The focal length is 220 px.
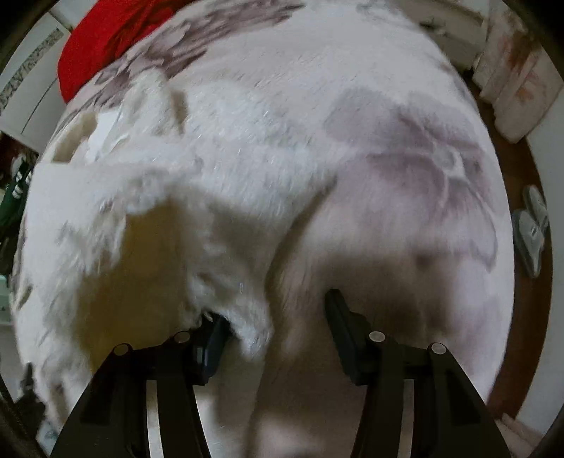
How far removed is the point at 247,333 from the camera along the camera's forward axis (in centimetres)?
8.7

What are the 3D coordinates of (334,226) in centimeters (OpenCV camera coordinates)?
(2.6, -0.6, 10.2)

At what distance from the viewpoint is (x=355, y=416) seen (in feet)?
0.236

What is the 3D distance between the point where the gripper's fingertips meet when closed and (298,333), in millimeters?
40

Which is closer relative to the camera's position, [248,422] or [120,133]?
[248,422]

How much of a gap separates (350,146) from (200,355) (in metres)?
0.125

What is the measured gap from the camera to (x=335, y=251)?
9.8 cm

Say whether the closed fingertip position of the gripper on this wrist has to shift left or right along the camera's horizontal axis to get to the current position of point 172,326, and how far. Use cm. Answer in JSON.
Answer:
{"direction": "left", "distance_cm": 5.0}

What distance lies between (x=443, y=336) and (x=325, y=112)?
14.7cm

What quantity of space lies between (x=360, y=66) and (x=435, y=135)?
3.48 inches

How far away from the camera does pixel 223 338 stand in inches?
3.42

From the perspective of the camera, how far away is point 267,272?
0.098 m

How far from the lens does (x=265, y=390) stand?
0.082m

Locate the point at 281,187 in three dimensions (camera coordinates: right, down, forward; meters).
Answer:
(0.001, -0.026, 0.106)

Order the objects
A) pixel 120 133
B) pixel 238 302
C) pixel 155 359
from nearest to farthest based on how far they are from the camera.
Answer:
pixel 155 359
pixel 238 302
pixel 120 133

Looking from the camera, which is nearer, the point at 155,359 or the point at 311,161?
the point at 155,359

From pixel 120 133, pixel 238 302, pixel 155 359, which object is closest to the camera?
pixel 155 359

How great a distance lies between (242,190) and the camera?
0.349 feet

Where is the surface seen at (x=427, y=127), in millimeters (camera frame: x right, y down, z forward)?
(100, -76, 107)

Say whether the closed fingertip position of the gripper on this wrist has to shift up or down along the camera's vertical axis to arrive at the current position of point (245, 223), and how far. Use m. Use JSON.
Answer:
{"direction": "up", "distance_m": 0.044}

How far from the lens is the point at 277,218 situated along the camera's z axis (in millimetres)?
103

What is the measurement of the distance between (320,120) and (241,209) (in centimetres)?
7.5

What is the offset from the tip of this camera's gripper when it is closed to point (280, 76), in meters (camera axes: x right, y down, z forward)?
(0.000, -0.164, 0.006)

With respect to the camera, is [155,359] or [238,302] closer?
[155,359]

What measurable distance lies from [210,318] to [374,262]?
78 mm

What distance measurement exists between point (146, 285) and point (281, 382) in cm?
8.0

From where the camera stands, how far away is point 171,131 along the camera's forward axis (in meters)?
0.127
